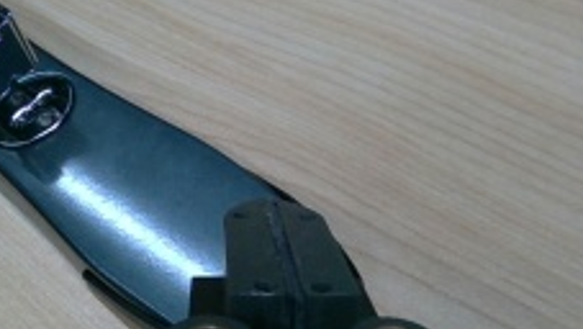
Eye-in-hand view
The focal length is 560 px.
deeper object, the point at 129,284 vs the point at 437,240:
The point at 437,240
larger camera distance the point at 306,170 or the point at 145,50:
The point at 145,50
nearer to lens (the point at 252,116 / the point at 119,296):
The point at 119,296
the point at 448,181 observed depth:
0.166 m
